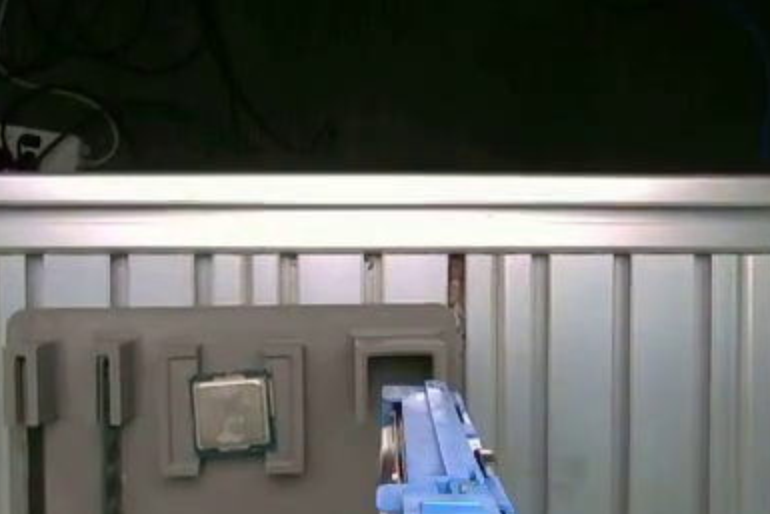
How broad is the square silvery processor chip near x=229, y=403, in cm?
Around 3 cm.
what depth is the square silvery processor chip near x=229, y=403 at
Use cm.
Around 35 cm.
